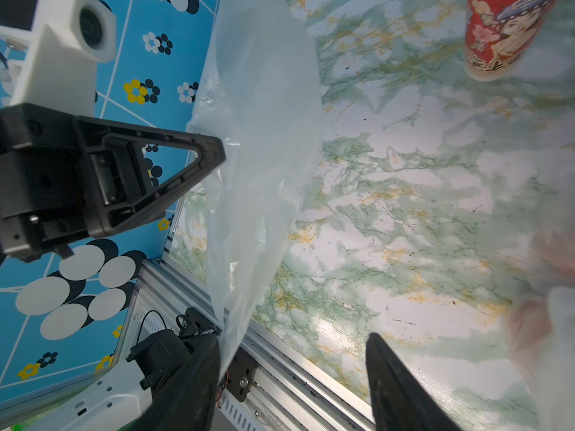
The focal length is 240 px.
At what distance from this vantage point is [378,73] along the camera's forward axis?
383mm

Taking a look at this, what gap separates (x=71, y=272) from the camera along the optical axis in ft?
1.612

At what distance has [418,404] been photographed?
64 mm

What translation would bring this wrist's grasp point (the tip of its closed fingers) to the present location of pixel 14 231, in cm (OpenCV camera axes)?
(-13.4, -4.2, 2.1)

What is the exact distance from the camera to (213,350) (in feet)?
0.281

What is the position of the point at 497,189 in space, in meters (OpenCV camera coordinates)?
(0.255, -0.030, 0.294)

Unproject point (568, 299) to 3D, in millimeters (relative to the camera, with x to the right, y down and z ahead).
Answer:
(294, 83, 255)

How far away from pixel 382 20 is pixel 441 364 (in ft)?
1.572

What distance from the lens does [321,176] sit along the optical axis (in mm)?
406

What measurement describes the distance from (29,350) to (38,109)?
60.2 centimetres

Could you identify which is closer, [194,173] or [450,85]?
[194,173]

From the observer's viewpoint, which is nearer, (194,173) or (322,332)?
(194,173)

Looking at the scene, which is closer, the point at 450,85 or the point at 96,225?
the point at 96,225

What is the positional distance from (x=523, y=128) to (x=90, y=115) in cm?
44.0

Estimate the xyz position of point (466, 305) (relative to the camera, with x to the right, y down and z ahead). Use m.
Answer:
(0.216, 0.101, 0.294)

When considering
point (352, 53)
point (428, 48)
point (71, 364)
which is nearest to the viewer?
point (428, 48)

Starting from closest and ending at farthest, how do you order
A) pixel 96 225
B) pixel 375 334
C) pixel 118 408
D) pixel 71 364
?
1. pixel 375 334
2. pixel 96 225
3. pixel 118 408
4. pixel 71 364

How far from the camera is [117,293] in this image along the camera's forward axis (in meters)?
0.580

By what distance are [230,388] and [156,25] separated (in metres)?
0.682

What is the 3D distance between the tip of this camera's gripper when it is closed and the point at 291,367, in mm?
342

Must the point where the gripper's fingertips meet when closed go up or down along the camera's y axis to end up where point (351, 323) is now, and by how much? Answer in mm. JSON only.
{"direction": "down", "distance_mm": 97}

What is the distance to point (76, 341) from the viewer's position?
54.1 centimetres

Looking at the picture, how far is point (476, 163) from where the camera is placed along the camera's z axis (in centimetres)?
30.7

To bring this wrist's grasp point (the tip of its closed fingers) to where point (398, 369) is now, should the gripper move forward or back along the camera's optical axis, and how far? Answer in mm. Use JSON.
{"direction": "back", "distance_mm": 20}

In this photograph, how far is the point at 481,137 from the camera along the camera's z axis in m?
0.308

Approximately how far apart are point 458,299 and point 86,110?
1.335ft

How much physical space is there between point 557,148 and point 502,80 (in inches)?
3.94
